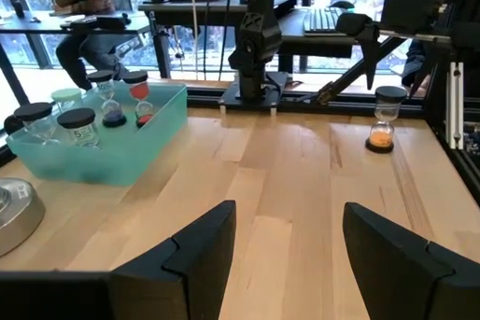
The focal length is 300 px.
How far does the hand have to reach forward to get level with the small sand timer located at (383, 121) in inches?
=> approximately 15.3 inches
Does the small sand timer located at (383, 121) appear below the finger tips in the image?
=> no
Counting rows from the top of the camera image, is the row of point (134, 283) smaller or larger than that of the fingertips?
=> larger
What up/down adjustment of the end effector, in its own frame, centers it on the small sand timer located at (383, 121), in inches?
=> down by 2.0 inches
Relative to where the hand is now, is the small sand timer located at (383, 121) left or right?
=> right
